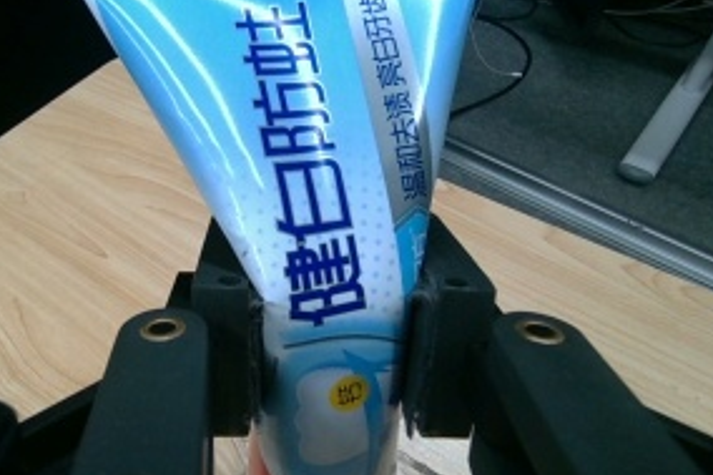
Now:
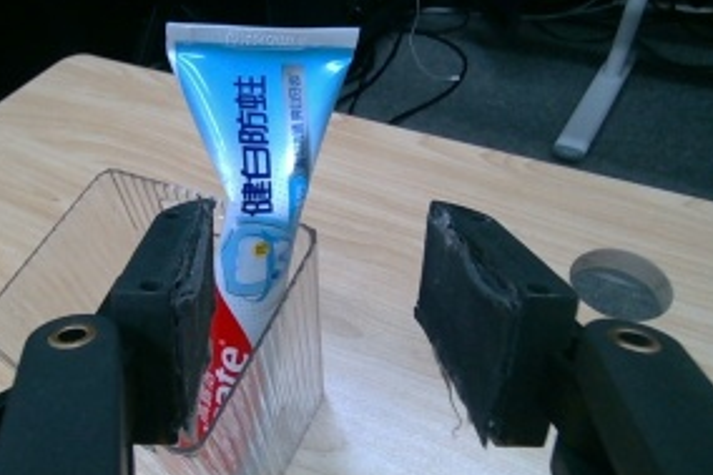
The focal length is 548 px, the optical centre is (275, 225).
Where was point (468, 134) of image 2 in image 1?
[526, 139]
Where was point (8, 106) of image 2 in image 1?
[50, 116]
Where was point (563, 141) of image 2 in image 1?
[631, 161]
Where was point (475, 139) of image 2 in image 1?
[533, 146]
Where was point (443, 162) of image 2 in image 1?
[574, 269]
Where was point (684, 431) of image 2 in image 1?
on the gripper
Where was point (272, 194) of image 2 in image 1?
moved
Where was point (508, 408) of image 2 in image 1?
on the gripper
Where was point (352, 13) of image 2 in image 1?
out of view
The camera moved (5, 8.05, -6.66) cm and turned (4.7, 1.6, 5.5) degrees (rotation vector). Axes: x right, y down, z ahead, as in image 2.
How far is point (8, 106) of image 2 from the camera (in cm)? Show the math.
In image 1: (50, 116)
Lens distortion: small
Without the rotation = (50, 116) rotated by (-4.7, -1.6, -5.5) degrees = (27, 184)
Disparity in y = 184 − 106 = 78 px
Pixels from centre = 184 − 225 = -41 px
Depth = (focal length × move down − pixels from centre × move ahead) / disparity = (548 × 8.05 − (-41) × (-6.66)) / 78 = (4411.4 − 273.06) / 78 = 4138.34 / 78 = 53.1 cm
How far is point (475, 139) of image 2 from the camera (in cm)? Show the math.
In image 1: (533, 146)
Lens distortion: small
Without the rotation = (533, 146) rotated by (-4.7, -1.6, -5.5) degrees = (506, 169)
Disparity in x = 506 − 475 = 31 px
Pixels from centre = 506 − 275 = 231 px
Depth = (focal length × move right − pixels from centre × move ahead) / disparity = (548 × 5 − 231 × (-6.66)) / 31 = (2740 − (-1538.46)) / 31 = 4278.46 / 31 = 138.0 cm
